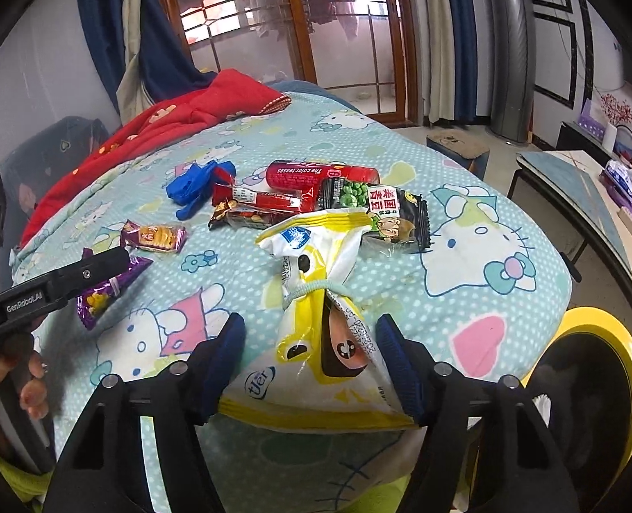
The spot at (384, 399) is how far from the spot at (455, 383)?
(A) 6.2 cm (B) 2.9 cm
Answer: B
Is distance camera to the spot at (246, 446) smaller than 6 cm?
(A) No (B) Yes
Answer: A
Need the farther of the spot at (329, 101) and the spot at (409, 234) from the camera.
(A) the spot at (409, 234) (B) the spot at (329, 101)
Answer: B
